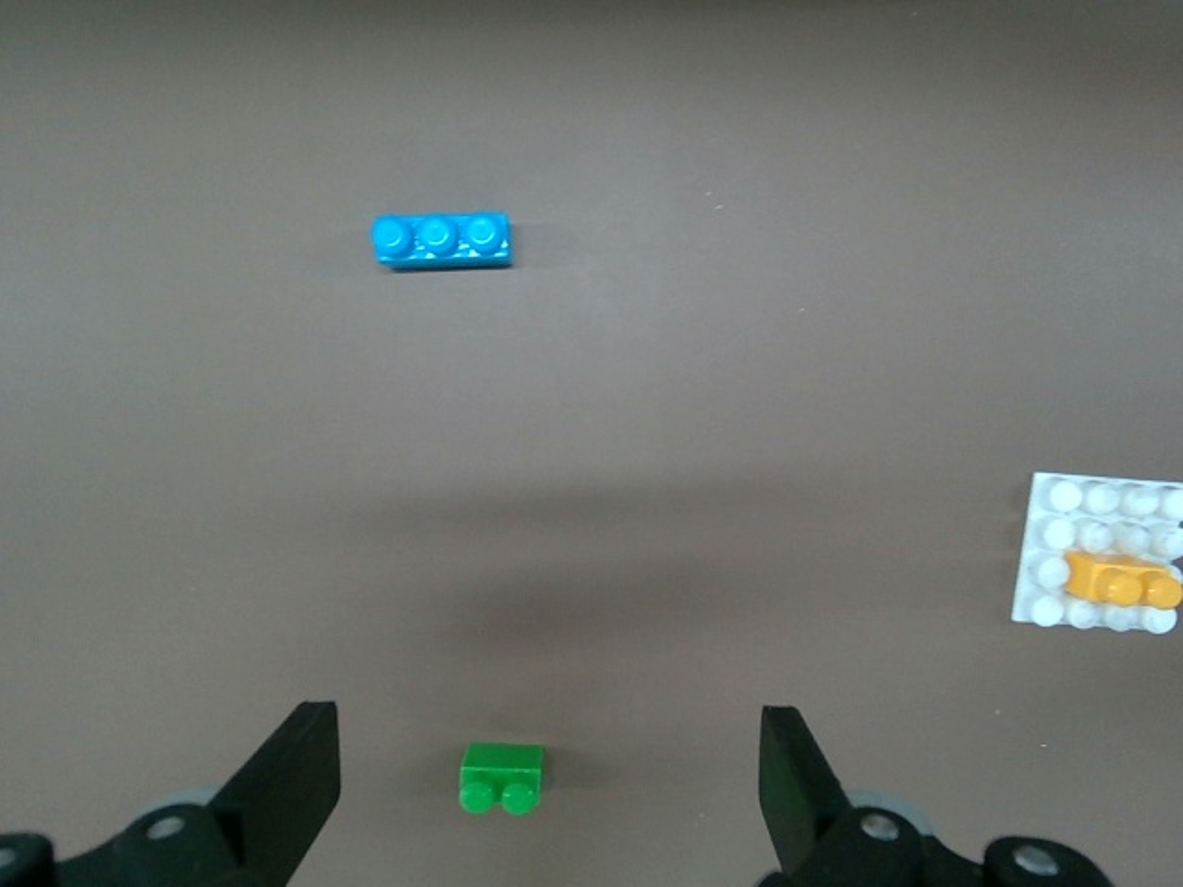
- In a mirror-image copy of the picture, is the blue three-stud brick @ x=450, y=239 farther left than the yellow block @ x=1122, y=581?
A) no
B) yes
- A) no
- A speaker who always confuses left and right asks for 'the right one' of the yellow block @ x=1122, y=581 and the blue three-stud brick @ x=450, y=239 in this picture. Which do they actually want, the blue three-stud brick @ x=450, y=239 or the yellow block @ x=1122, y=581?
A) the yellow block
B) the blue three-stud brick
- B) the blue three-stud brick
